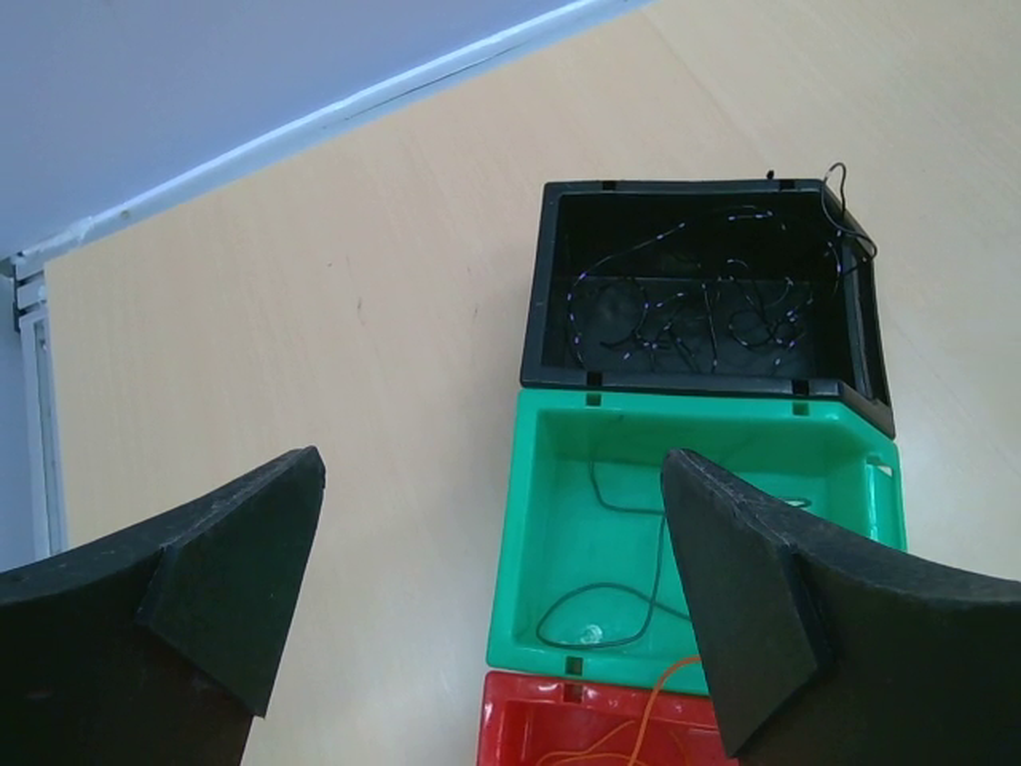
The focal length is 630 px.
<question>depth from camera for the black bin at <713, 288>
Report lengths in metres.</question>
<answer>About 0.380 m.</answer>
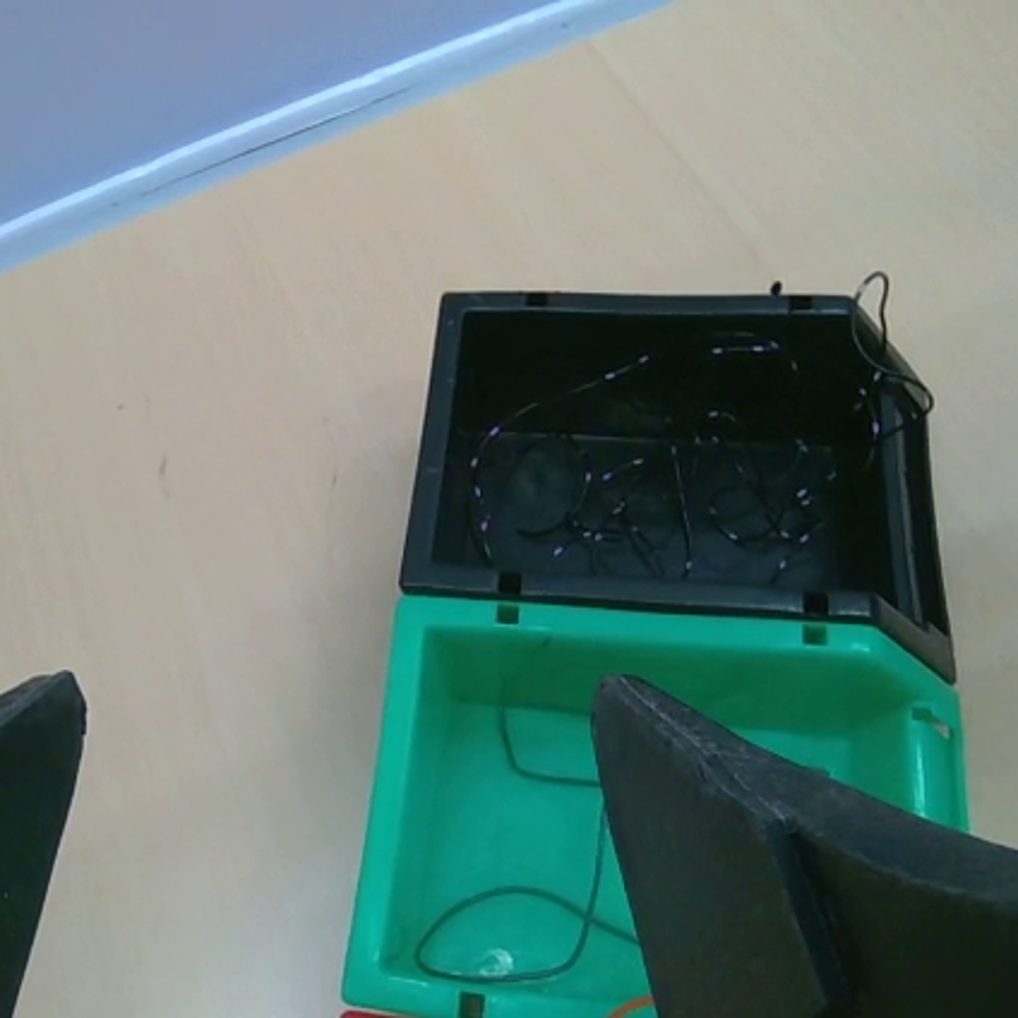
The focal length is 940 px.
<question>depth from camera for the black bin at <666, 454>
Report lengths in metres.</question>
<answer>About 0.385 m.</answer>
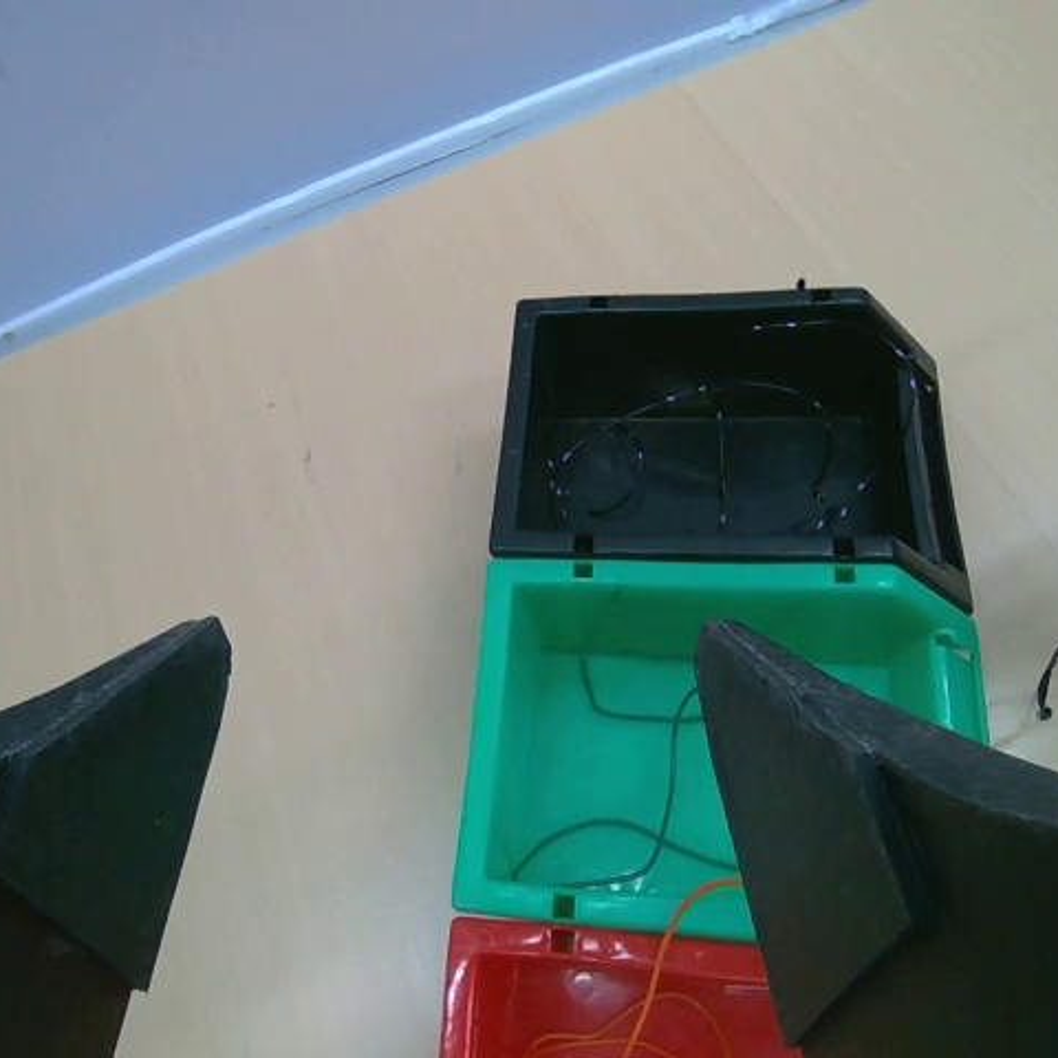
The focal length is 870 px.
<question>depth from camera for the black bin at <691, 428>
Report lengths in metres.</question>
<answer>About 0.408 m.</answer>
